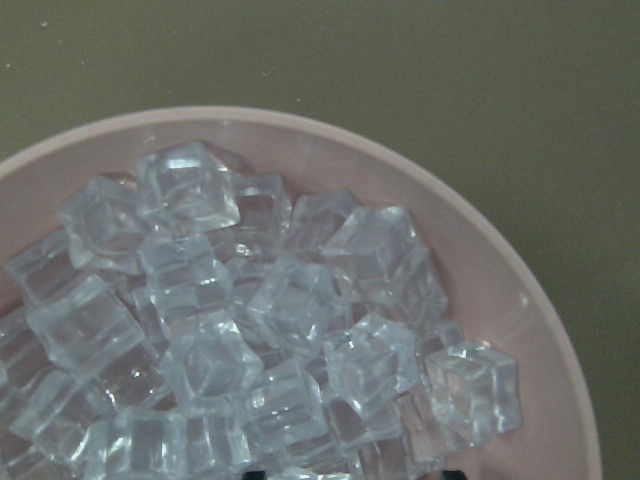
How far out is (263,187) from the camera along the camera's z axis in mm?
152

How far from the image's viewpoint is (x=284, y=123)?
11.8 centimetres

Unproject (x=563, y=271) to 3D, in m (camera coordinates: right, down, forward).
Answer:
(0.117, 0.014, 0.225)

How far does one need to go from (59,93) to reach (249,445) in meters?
0.18

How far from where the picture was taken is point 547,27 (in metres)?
0.23

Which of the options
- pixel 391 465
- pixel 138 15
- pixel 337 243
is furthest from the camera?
pixel 138 15

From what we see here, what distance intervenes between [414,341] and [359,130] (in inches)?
4.42

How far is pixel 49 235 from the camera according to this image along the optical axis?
146mm

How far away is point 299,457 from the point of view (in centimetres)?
16.1

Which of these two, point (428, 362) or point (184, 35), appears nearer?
point (428, 362)

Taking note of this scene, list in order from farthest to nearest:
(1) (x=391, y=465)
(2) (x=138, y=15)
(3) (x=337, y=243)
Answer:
(2) (x=138, y=15)
(1) (x=391, y=465)
(3) (x=337, y=243)

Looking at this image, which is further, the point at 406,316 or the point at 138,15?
the point at 138,15

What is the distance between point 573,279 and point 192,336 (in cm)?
18.1

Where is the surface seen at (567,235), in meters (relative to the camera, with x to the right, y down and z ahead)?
(0.119, -0.004, 0.225)

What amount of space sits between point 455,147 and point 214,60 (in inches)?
4.78

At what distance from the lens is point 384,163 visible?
0.12 metres

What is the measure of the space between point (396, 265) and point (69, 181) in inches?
3.81

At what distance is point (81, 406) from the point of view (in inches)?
5.81

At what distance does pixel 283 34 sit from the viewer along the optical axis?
0.22 m

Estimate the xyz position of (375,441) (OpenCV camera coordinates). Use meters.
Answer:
(0.020, 0.071, 0.166)

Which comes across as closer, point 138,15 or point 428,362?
point 428,362

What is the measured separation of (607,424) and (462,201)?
6.91 inches

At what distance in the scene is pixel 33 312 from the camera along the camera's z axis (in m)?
0.14
